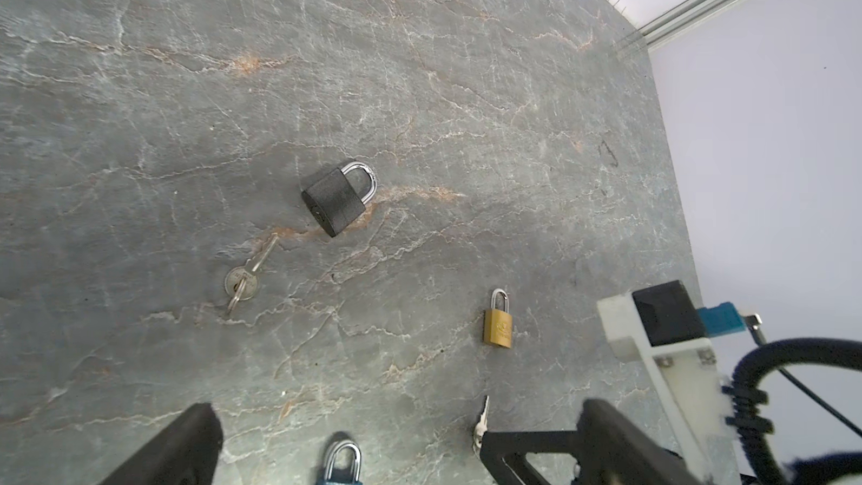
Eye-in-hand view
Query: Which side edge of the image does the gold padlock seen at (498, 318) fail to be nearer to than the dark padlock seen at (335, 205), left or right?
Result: left
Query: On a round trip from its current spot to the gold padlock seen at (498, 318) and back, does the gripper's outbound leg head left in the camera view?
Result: no
